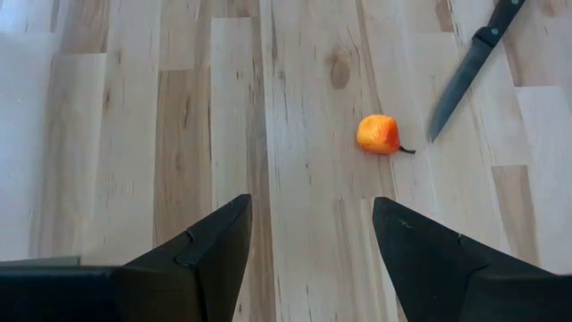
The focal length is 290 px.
1. Passing an item from the spot of the small orange fruit located at (378, 130) to the spot of the black-handled knife located at (487, 37), which image direction does it move: left or right?
Right.
2. Reading the photo row by row from the top, which of the black-handled knife located at (487, 37) or the small orange fruit located at (378, 130) would you reach first?
The black-handled knife.
3. Is the statement 'the small orange fruit located at (378, 130) is to the right of the gripper, as the camera sees it' true or false?
True.
